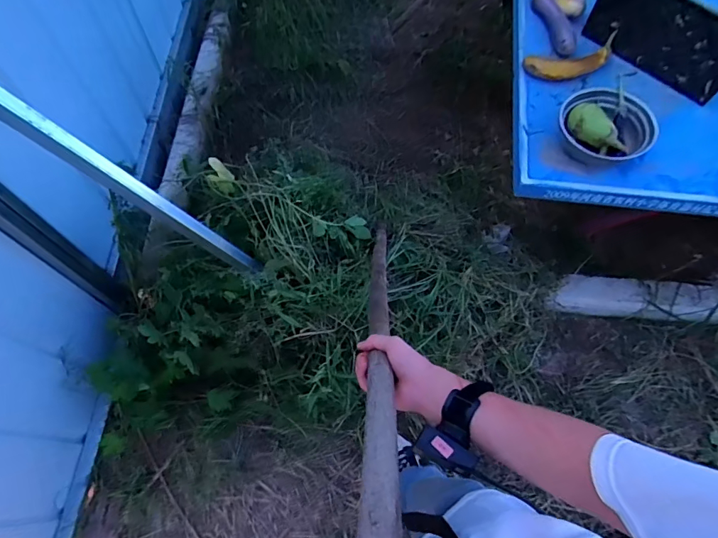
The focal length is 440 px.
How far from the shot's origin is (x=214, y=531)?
1.246 m

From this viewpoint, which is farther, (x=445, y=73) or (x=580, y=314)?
(x=445, y=73)

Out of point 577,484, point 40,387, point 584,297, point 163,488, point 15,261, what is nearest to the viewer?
point 577,484

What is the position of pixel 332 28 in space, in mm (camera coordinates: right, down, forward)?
(-118, -1036, 1992)

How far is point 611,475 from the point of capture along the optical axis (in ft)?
1.112

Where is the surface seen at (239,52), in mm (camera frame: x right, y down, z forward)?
(-495, -884, 1869)

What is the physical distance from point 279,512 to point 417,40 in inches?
78.27

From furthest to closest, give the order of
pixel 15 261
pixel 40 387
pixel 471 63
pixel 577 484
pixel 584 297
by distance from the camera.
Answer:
1. pixel 471 63
2. pixel 584 297
3. pixel 40 387
4. pixel 15 261
5. pixel 577 484

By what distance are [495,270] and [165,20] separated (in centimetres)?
149.5

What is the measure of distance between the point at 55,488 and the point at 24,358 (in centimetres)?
41.1

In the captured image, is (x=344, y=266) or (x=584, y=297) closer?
(x=344, y=266)

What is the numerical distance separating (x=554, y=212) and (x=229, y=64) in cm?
141.3

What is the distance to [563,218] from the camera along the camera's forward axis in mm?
1642

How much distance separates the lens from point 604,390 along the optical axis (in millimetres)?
1359

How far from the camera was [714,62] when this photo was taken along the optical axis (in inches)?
42.64

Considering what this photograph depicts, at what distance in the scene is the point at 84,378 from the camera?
1282mm

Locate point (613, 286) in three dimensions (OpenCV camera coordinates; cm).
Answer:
(80.6, 6.2, 142.2)

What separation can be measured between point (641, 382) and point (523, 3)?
1169 millimetres

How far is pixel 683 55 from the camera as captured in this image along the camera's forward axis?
112.0 cm

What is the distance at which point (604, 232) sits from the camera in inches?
62.23

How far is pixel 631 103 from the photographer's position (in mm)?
1087

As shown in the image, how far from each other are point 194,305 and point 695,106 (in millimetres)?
1360

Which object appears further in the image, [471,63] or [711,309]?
[471,63]
